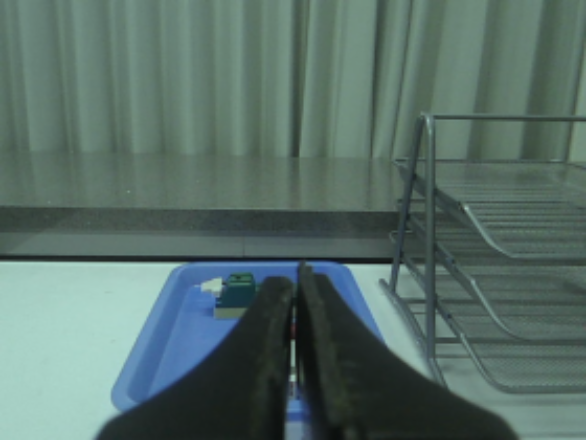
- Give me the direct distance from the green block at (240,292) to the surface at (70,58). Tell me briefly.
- roughly 1.044 metres
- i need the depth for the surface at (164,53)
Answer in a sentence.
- I'd say 1.282 metres.
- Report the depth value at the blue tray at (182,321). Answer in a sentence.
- Its depth is about 0.565 metres.
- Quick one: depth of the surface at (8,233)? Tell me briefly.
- Roughly 0.751 metres.
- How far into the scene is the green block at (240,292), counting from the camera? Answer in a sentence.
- The green block at (240,292) sits about 0.569 metres away.
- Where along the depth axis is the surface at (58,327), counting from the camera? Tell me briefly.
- Close to 0.556 metres.
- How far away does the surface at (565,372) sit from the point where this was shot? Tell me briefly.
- Maybe 0.451 metres.
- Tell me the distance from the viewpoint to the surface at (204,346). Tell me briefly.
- About 0.512 metres from the camera.
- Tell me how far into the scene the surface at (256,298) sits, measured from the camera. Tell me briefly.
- 0.107 metres, roughly.
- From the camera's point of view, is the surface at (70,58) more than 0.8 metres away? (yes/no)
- yes
